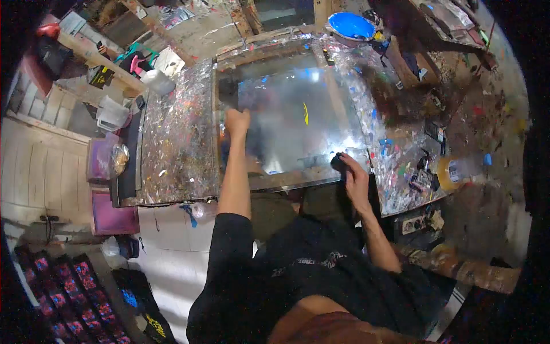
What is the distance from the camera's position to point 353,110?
1.615ft

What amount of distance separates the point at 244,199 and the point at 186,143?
1.196ft

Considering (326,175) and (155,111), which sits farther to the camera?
(155,111)

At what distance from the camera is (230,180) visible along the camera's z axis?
40.0 cm

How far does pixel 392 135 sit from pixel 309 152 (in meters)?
0.286

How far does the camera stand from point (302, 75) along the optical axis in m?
0.544

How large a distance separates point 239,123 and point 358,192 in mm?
357

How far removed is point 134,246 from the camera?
1.202 meters

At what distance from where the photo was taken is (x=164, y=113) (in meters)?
0.659

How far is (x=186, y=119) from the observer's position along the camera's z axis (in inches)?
24.74

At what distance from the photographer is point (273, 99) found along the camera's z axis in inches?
22.12

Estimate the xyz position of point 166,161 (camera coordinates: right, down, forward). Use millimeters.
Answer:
(-408, -36, 621)

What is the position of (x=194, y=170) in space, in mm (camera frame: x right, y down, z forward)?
(-262, 1, 582)

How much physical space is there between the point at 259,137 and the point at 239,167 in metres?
0.177

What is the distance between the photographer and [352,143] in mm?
483

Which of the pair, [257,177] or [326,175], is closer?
[326,175]

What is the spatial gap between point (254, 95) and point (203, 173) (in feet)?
1.061

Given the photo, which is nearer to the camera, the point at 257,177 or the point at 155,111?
the point at 257,177

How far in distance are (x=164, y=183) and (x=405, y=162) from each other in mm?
862

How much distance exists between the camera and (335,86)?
51.3 centimetres

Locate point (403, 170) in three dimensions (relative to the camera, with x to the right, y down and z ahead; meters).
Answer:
(0.412, 0.000, 0.425)
